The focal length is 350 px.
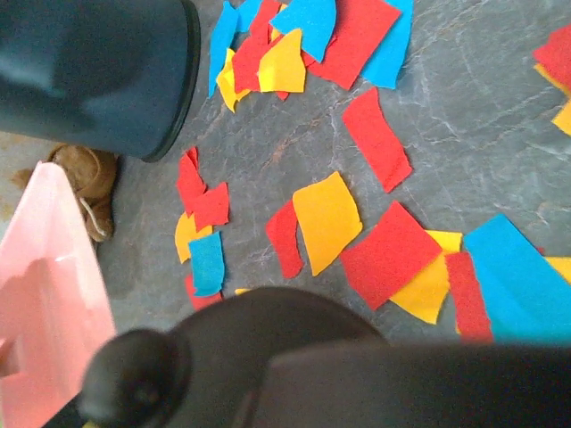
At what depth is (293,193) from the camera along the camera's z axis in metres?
0.276

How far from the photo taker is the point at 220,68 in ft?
1.223

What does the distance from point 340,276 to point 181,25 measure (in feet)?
1.175

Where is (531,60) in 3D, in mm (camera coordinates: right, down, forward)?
(114, -71, 163)

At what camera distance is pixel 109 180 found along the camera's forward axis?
59.4 cm

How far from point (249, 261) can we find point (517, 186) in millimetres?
214

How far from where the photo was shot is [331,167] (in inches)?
9.81

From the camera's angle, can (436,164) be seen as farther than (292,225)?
No

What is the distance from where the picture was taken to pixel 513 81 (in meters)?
0.167

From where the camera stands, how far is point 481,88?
178 millimetres

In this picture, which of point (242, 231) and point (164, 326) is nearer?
point (242, 231)

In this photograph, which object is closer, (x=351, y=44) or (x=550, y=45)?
(x=550, y=45)

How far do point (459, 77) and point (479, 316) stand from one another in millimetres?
125

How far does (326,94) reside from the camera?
25.8cm

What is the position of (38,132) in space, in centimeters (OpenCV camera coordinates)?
(-28.2, -8.9, 38.9)

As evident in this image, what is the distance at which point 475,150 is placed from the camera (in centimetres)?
17.8

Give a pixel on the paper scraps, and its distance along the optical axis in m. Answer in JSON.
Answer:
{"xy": [326, 219], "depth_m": 0.247}

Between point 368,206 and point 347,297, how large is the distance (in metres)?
0.061
